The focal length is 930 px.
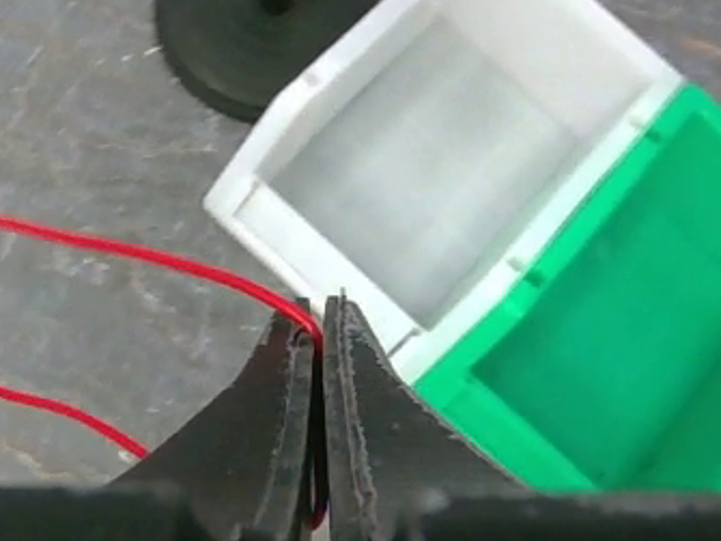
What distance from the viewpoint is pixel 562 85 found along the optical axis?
46.0 centimetres

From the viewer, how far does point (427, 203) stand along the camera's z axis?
1.498ft

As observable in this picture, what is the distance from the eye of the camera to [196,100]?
446mm

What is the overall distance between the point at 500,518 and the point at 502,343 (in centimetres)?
41.8

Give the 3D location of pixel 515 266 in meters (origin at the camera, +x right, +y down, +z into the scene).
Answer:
(0.061, -0.002, 0.372)

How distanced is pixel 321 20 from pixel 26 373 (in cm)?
21.5

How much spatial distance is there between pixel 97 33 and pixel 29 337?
0.496 ft

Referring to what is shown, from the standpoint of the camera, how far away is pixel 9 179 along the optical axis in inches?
16.38

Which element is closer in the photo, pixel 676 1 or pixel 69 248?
pixel 69 248

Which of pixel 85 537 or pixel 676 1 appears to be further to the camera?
pixel 676 1

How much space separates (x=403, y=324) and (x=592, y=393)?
0.115 metres

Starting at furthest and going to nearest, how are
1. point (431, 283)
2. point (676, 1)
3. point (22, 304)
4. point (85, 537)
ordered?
point (676, 1) → point (431, 283) → point (22, 304) → point (85, 537)

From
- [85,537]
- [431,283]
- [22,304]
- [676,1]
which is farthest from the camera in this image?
[676,1]

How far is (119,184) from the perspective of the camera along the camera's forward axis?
1.400ft

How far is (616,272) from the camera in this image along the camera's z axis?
46.9cm

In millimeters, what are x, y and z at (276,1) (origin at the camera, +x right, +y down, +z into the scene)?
(-40, -129, 435)

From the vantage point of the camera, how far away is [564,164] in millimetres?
441

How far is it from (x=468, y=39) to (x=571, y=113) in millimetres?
66

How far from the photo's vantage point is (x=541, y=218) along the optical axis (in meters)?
0.382

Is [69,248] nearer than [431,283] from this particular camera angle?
Yes

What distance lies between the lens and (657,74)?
41.3 cm

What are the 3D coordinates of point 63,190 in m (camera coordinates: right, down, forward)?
(-0.136, -0.037, 0.420)

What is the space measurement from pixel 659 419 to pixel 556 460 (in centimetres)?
8.9
